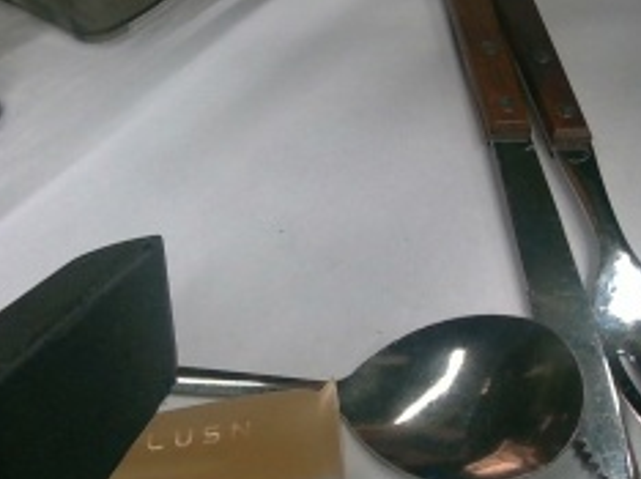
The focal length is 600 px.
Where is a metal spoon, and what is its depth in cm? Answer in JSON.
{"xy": [464, 398], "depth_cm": 12.2}
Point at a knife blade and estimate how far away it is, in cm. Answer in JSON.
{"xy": [557, 291], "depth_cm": 14.7}
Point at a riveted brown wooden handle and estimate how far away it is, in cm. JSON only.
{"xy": [483, 50], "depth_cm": 19.7}
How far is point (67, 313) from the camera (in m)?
0.063
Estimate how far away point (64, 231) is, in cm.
15.6
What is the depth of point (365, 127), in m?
0.187
